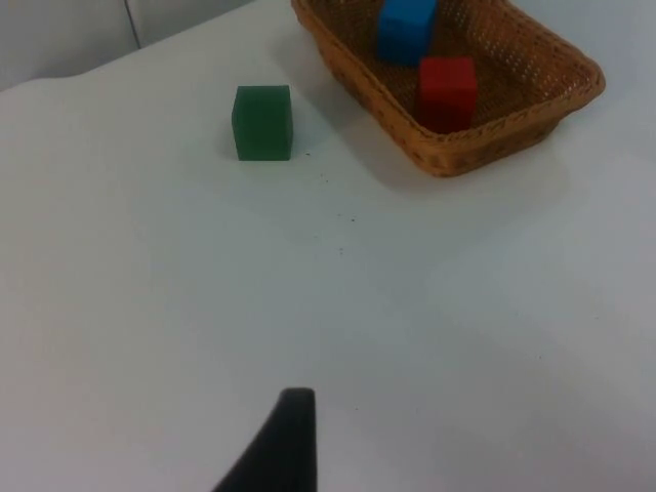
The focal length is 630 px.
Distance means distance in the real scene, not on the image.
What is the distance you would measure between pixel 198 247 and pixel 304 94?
22.6 cm

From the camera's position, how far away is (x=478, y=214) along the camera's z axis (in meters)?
0.543

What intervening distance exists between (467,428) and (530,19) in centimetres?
41.7

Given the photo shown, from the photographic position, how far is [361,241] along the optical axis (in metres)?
0.526

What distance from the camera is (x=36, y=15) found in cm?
65.4

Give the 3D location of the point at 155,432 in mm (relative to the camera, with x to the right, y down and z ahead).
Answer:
(-118, 116, 421)

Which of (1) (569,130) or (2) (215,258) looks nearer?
(2) (215,258)

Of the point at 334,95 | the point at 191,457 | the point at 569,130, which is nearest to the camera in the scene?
the point at 191,457

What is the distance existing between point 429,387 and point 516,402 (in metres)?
0.058

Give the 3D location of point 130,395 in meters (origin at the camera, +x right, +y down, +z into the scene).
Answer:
(-0.140, 0.096, 0.440)

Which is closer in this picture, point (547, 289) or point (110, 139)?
point (547, 289)

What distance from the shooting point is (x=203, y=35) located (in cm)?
73.9

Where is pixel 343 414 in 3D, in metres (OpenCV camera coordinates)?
(0.008, 0.107, 0.426)

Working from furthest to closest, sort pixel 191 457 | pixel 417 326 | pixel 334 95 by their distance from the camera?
1. pixel 334 95
2. pixel 417 326
3. pixel 191 457

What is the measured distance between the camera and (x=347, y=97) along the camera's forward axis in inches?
25.76

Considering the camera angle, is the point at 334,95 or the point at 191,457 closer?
the point at 191,457

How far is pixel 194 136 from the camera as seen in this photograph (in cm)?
62.0

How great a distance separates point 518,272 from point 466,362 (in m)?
0.096

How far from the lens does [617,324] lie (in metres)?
0.467

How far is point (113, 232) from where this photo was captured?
1.774 ft

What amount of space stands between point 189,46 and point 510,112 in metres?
0.368

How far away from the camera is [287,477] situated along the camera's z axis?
0.084 metres

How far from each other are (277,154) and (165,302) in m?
0.181
